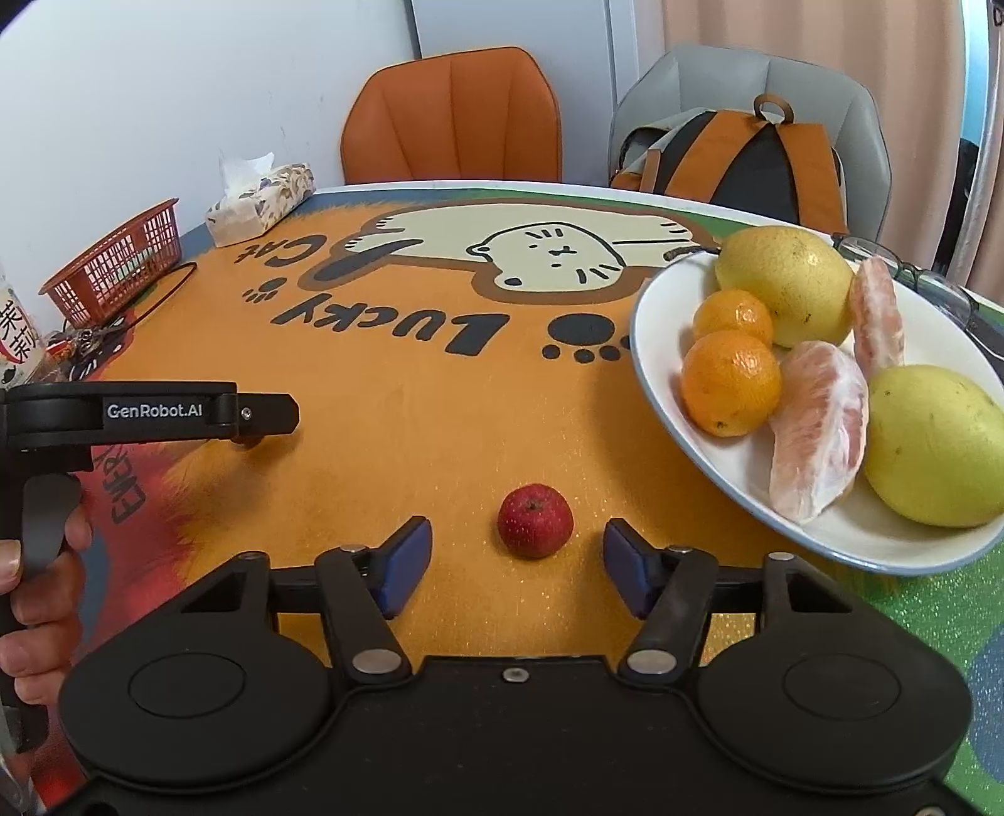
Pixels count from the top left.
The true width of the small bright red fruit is 1 inch.
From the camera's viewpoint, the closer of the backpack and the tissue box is the tissue box.
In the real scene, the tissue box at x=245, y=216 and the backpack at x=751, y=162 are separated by 26 inches, point to point.
